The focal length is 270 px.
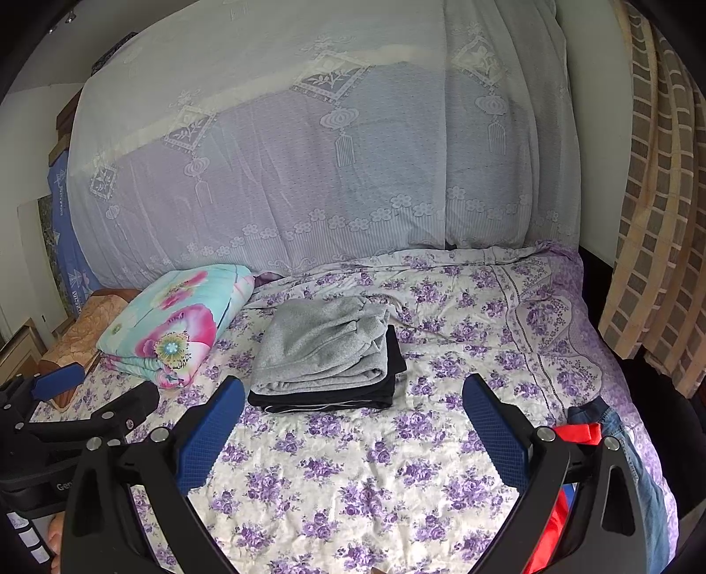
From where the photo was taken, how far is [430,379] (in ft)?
1.72

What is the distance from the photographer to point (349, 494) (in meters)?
0.34

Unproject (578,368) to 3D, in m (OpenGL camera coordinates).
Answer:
(0.511, -0.155, -0.452)

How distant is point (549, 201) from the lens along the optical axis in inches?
23.47

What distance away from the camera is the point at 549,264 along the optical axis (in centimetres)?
58.9

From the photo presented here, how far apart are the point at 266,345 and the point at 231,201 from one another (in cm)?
47.0

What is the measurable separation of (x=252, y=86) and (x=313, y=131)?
0.24 m

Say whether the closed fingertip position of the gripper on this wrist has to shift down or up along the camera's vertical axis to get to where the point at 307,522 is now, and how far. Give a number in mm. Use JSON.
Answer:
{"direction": "down", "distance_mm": 282}

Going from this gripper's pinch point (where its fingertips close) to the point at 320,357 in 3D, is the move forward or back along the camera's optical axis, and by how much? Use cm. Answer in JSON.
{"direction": "forward", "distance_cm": 31.8}

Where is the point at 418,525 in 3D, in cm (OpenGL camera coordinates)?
(8.9, -31.5, -27.7)

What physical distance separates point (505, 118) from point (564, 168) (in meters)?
0.24

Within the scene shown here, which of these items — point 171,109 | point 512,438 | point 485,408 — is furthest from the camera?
point 171,109

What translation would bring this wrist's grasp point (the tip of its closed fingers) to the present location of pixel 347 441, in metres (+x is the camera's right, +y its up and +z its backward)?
(-0.013, -0.202, -0.289)

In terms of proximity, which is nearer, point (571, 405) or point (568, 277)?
point (571, 405)

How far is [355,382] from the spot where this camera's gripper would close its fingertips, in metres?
0.34

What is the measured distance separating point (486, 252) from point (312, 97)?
0.62 meters

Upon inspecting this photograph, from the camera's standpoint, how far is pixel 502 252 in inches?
26.16

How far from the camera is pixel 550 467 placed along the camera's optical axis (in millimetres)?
51

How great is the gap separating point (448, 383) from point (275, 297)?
0.51 metres

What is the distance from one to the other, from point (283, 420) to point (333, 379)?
0.13 m

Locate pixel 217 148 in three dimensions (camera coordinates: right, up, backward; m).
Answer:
(-0.398, 0.441, -0.620)

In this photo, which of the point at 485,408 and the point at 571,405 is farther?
the point at 571,405

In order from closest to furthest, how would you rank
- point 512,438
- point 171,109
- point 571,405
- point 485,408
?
point 512,438, point 485,408, point 571,405, point 171,109

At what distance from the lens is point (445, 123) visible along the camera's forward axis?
52.2cm

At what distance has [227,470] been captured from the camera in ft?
1.21

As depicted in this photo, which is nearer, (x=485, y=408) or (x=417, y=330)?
(x=485, y=408)

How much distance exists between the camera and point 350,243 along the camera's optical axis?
28.07 inches
